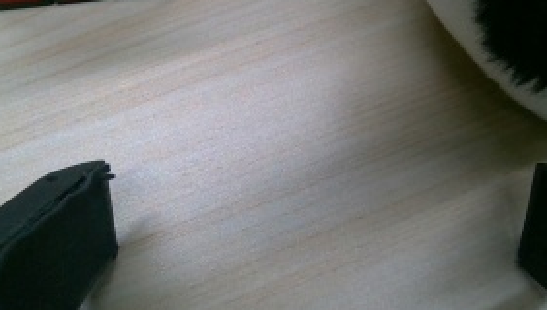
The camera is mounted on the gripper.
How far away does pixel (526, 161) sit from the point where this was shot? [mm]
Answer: 105 mm
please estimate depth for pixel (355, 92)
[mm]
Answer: 116 mm
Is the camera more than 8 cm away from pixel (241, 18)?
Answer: Yes
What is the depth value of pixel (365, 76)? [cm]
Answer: 11.8 cm
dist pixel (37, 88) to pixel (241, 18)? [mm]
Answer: 61 mm
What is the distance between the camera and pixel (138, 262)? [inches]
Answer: 3.8 in
